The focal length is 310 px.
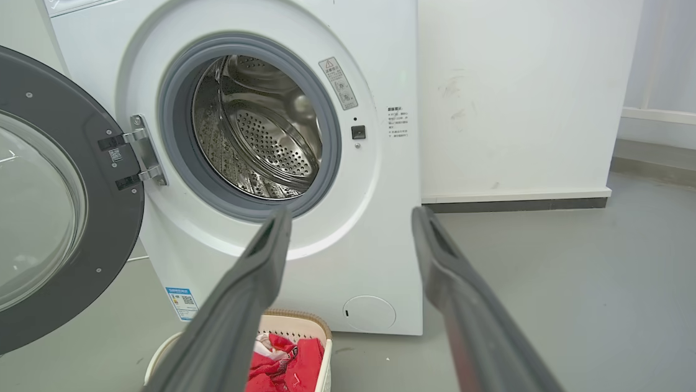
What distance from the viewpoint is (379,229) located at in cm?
55.6

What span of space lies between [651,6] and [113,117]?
1.709m

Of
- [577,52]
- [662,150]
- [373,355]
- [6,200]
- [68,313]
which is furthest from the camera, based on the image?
[662,150]

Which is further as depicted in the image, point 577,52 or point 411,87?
point 577,52

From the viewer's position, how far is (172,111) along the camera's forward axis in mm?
548

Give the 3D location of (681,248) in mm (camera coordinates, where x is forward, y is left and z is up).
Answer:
(822, -933, -148)

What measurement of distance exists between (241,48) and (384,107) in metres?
0.238

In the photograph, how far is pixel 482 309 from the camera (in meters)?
0.070

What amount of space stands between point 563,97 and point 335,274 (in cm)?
89.2

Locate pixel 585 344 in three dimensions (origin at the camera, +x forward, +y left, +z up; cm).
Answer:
(62.2, -49.5, -30.9)

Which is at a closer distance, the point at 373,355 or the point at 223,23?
the point at 223,23

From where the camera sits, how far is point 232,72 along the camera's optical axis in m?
0.875

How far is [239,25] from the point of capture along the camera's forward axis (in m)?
0.459

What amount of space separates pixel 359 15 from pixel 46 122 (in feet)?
1.602

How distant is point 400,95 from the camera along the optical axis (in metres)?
0.449

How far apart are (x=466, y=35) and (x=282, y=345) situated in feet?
3.190

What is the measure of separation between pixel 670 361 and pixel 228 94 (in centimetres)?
120.8

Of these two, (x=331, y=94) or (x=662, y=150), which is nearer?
(x=331, y=94)

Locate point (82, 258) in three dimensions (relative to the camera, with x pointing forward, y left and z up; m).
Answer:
(0.509, 0.453, -0.106)

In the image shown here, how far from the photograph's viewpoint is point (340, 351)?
686 mm

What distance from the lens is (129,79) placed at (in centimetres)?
52.8

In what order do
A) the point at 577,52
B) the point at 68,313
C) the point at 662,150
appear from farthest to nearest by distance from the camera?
the point at 662,150 > the point at 577,52 > the point at 68,313

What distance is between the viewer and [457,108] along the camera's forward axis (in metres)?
1.010
